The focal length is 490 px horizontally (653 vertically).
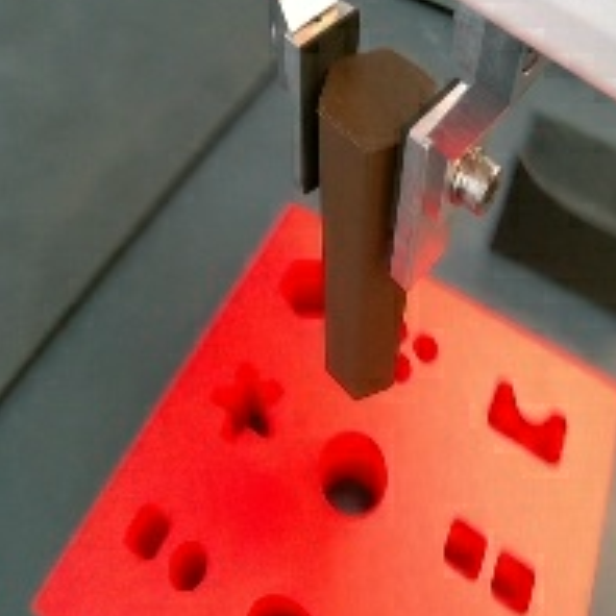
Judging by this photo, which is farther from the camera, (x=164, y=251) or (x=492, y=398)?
(x=164, y=251)

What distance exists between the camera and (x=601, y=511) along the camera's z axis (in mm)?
247

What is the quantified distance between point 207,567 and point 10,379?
192 mm

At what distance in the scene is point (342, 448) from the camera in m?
0.28

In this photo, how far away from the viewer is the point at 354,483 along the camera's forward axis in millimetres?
298

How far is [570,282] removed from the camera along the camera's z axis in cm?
36.6

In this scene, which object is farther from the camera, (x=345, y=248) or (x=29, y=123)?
(x=29, y=123)

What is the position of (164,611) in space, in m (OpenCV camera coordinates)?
(-0.067, 0.106, 0.231)

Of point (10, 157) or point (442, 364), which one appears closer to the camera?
point (442, 364)

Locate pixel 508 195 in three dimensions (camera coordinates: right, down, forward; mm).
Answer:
(149, -63, 356)

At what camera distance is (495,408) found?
11.43 inches

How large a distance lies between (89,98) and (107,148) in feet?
0.10

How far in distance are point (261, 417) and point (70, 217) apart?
7.36 inches

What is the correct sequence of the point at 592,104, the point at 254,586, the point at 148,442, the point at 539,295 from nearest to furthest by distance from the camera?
the point at 254,586, the point at 148,442, the point at 539,295, the point at 592,104

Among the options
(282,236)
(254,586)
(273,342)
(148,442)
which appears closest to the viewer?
(254,586)

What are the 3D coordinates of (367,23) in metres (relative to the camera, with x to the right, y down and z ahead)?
(0.067, -0.238, 0.542)

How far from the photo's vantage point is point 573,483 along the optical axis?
0.834 ft

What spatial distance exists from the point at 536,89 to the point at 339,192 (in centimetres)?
44.8

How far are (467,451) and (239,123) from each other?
0.32 m

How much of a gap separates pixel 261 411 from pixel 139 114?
223 mm

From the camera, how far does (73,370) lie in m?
0.35

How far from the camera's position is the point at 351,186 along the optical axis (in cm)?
12.7

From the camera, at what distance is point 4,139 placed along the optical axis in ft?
1.11
